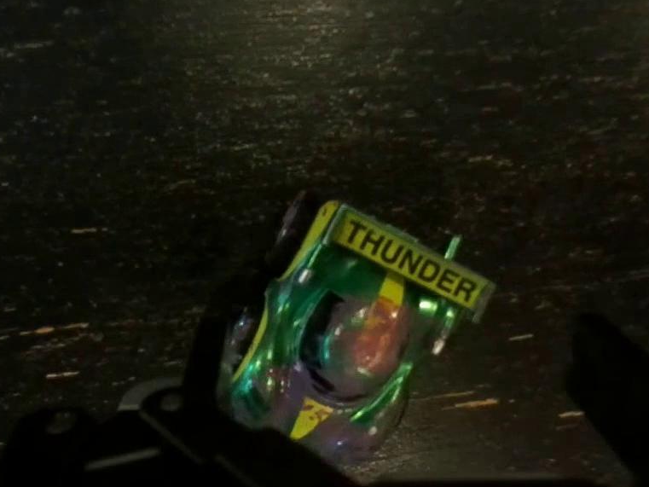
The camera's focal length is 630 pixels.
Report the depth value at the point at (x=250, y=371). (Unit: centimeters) 18.4
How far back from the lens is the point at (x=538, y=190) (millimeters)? 235
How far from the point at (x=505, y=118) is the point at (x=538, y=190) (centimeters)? 2.9
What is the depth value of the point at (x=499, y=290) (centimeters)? 23.4
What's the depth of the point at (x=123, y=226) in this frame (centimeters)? 20.7
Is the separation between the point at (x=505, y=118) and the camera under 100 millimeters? No.
